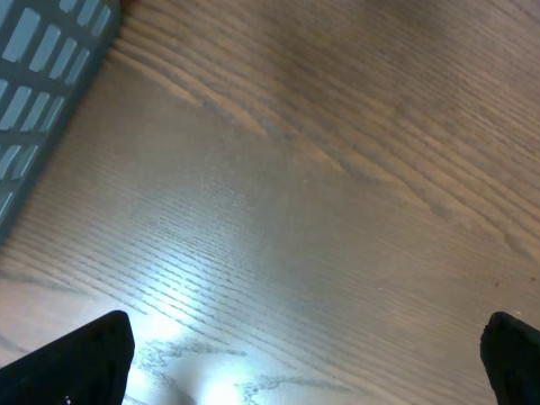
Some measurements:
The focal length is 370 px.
Q: In the wrist cam, what up/down offset separates the end effector's pointing axis from the grey basket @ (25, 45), in mm?
A: 63 up
Q: I need to line up with the grey basket. How far sideways, in mm?
A: 140 left
Q: How far to go forward till I'm level with the grey basket, in mm? Number only.
A: 126
